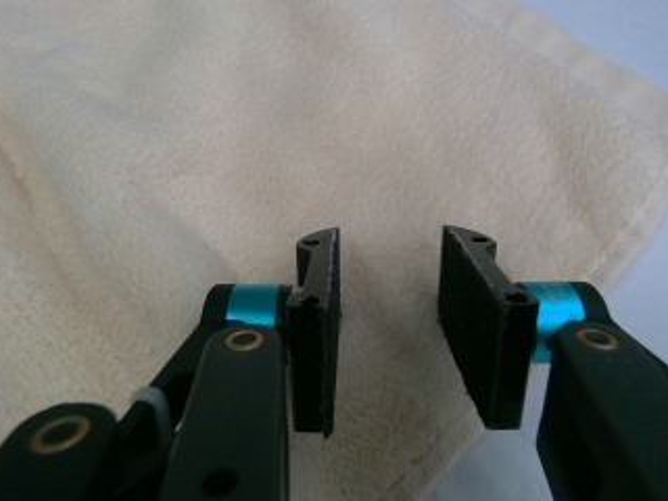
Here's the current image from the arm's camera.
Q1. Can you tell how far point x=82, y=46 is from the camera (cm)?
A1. 15.7 cm

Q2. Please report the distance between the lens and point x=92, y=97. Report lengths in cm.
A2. 14.6 cm

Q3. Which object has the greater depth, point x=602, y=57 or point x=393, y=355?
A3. point x=602, y=57

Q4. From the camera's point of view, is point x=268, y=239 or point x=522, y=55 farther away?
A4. point x=522, y=55

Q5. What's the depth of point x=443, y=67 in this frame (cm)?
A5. 14.2 cm

